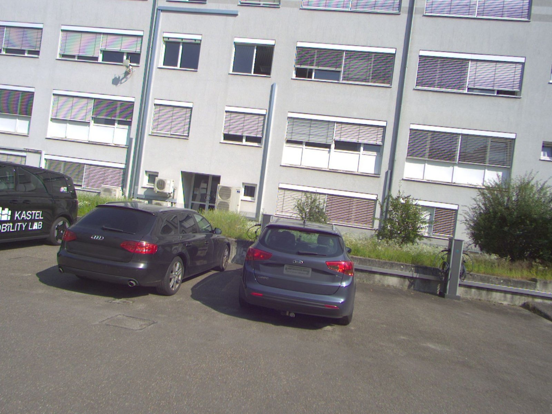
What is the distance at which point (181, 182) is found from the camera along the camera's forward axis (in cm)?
1583

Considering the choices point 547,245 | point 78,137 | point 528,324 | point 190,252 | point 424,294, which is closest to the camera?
point 190,252

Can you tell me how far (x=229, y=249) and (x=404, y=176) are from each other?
9.30 m

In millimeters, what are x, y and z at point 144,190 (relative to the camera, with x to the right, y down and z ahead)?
(-6154, -713, 15686)

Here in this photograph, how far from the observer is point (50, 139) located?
1614 centimetres

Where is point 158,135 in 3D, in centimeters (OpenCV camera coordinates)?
(-551, -324, 1581)

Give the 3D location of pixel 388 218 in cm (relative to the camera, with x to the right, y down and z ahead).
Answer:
(464, 47, 1429)

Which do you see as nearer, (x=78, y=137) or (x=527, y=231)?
(x=527, y=231)

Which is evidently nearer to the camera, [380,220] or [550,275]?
[550,275]

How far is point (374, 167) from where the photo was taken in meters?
15.0

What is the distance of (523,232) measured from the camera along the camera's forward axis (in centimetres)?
980

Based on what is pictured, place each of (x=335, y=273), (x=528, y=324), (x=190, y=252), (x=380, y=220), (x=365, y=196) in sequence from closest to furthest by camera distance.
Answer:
(x=335, y=273)
(x=190, y=252)
(x=528, y=324)
(x=380, y=220)
(x=365, y=196)

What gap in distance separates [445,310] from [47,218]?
9.39m

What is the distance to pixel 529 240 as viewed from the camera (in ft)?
32.7

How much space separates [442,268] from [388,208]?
4.34 m

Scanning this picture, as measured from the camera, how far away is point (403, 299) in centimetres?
779

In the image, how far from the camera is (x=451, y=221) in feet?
48.0

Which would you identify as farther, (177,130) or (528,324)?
(177,130)

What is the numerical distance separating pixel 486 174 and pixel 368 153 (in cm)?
485

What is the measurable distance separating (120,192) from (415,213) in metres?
12.6

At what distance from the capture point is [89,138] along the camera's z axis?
52.9 ft

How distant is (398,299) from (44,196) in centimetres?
857

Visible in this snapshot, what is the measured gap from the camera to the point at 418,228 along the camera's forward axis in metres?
12.2
